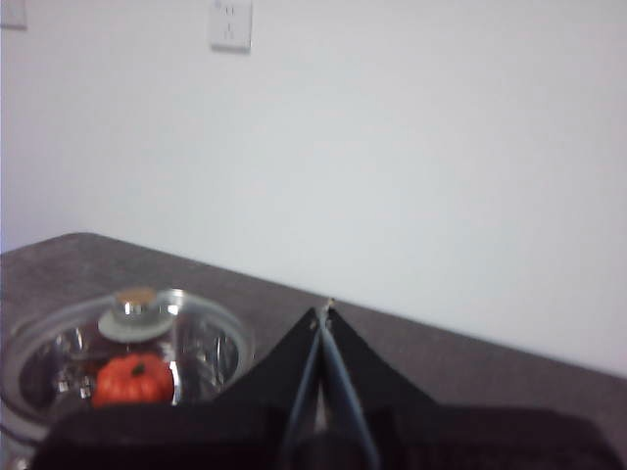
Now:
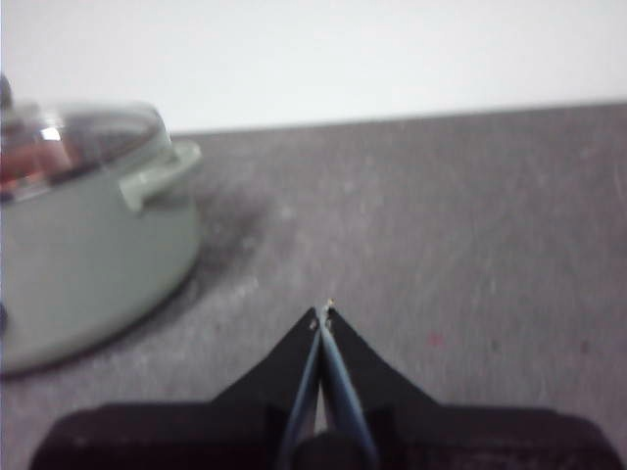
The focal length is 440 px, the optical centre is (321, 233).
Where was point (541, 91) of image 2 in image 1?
[560, 349]
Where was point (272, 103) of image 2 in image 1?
[329, 277]
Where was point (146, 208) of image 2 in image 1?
hidden
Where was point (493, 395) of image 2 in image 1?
out of view
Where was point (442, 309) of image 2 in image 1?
out of view
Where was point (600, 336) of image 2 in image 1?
out of view
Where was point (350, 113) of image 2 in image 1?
[392, 307]
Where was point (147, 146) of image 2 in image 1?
hidden
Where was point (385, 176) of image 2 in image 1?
hidden
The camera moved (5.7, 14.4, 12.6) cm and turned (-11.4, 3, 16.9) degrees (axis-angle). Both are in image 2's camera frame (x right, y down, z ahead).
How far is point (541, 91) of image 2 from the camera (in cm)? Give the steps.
Match in image 1: (560, 349)
Lens distortion: small
Without the rotation = (560, 349) rotated by (11.4, -3, -16.9) degrees = (537, 191)
Parallax in y = 191 - 91 = 100 px
Pixels from centre = 191 - 233 = -42 px
Depth = (focal length * move down - pixels from centre * move ahead) / parallax = (440 * 14.4 - (-42) * 12.6) / 100 = (6336 - (-529.2)) / 100 = 6865.2 / 100 = 68.7 cm
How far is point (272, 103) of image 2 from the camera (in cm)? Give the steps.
Match in image 1: (329, 277)
Lens distortion: small
Without the rotation = (329, 277) rotated by (11.4, -3, -16.9) degrees = (306, 190)
Parallax in y = 190 - 103 = 87 px
Pixels from centre = 190 - 233 = -43 px
Depth = (focal length * move down - pixels from centre * move ahead) / parallax = (440 * 14.4 - (-43) * 12.6) / 87 = (6336 - (-541.8)) / 87 = 6877.8 / 87 = 79.1 cm
